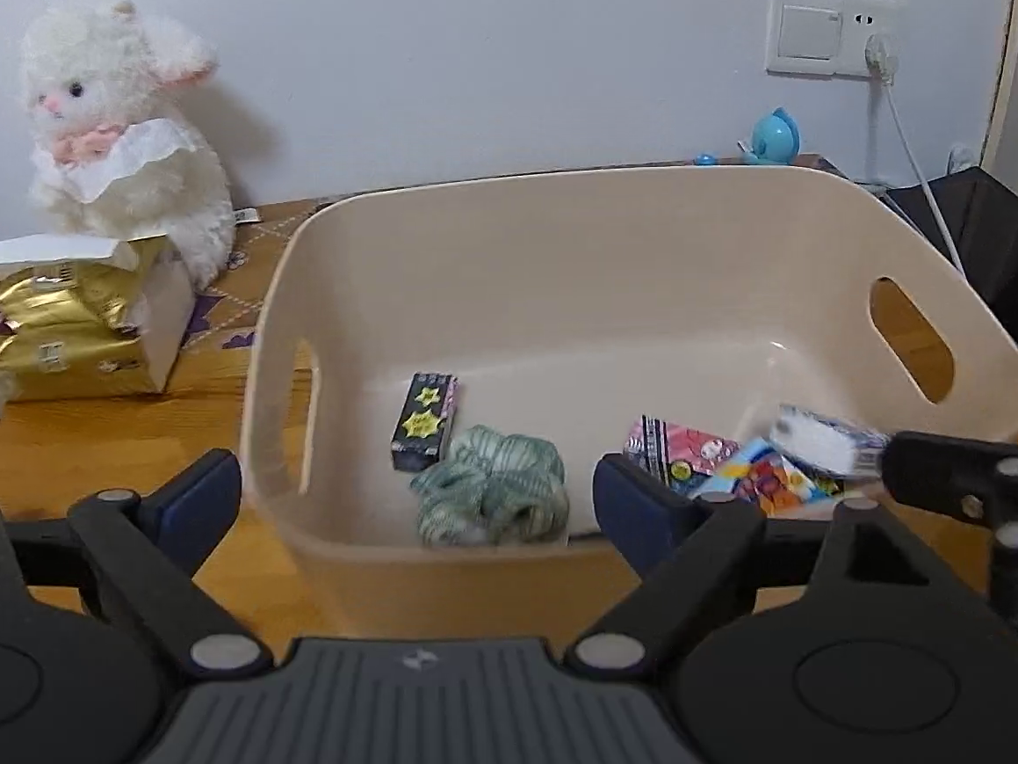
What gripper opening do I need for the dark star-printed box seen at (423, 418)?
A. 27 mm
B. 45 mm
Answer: A
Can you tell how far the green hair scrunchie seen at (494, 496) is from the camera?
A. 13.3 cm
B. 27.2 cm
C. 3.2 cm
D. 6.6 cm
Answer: B
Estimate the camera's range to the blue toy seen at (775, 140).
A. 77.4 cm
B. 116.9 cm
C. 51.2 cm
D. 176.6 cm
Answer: C
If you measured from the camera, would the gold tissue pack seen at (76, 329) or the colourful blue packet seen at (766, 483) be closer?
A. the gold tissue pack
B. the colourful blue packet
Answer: B
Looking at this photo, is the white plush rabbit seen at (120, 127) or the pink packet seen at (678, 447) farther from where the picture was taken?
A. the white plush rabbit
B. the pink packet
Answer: A
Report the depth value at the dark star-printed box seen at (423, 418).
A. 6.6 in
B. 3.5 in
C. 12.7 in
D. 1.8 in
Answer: C
